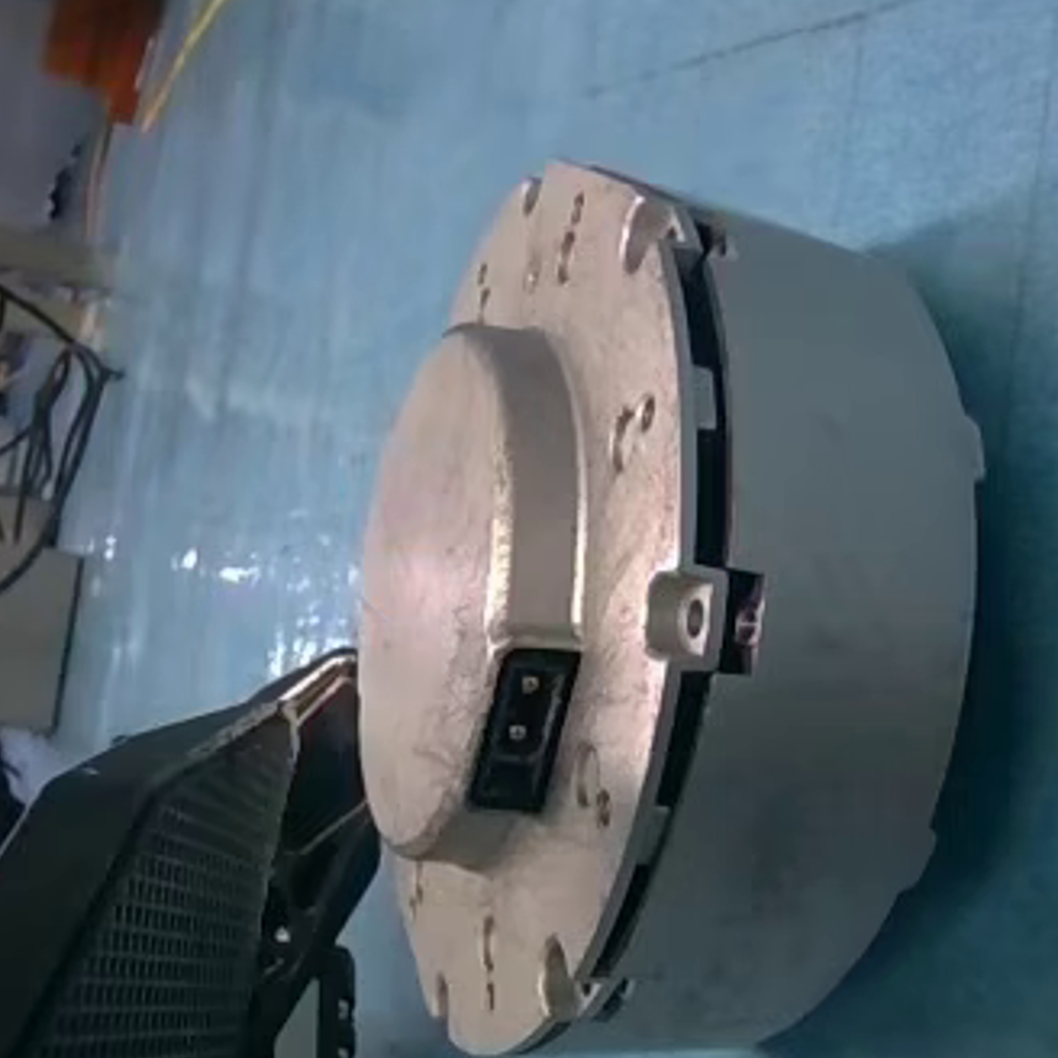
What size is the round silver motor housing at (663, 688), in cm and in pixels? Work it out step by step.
Actual span ≈ 7.2 cm
Edges: (646, 1045), (687, 201)
Span in the image = √((687 − 646)² + (1045 − 201)²) = 845 px
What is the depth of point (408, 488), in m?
0.130
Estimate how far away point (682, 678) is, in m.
0.095
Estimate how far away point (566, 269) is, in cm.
11.9
